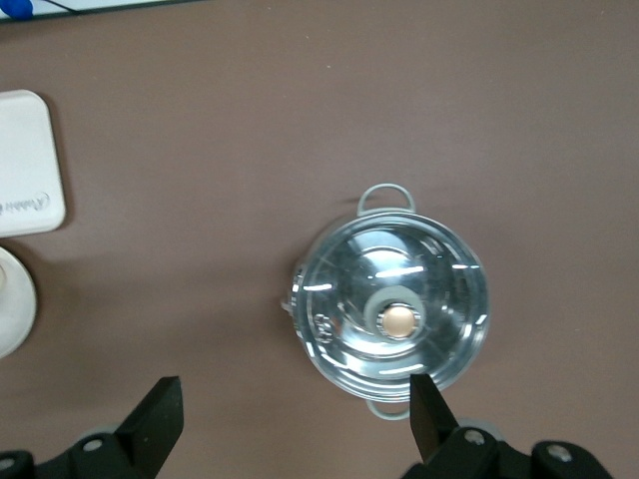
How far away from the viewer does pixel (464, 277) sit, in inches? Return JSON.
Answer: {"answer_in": 20.2}
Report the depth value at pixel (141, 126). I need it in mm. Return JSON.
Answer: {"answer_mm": 602}
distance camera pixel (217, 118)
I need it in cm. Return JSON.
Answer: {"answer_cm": 59.8}
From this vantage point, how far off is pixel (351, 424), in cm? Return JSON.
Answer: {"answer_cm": 62.8}
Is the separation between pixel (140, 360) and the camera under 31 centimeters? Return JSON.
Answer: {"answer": false}
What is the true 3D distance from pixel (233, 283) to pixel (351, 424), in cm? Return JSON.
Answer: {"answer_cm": 30.0}
